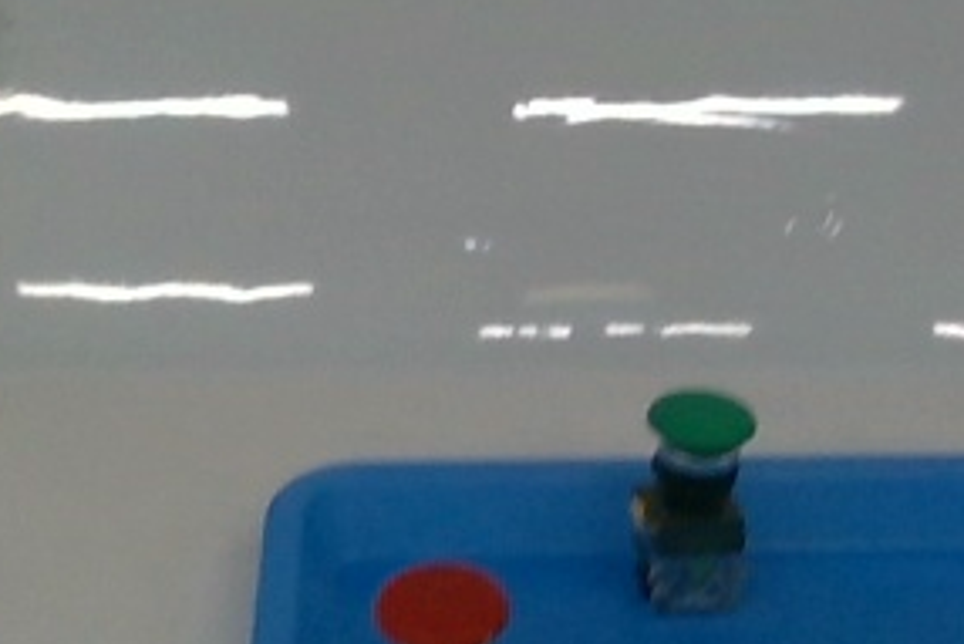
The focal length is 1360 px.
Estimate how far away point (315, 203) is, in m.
0.69
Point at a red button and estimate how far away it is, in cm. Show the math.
Pixel: (443, 608)
Opposite edges: (375, 610), (507, 610)
Apparent size = 507 - 375 = 132 px
Real size ≈ 3.7 cm
Distance = focal length · real size / apparent size = 1360 · 3.7 / 132 = 38.1 cm
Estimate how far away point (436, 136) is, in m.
0.69
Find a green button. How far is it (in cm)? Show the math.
Pixel: (699, 423)
Opposite edges: (652, 424), (753, 424)
Apparent size = 753 - 652 = 101 px
Real size ≈ 3.5 cm
Distance = focal length · real size / apparent size = 1360 · 3.5 / 101 = 47.1 cm
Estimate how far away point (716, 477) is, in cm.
47.1
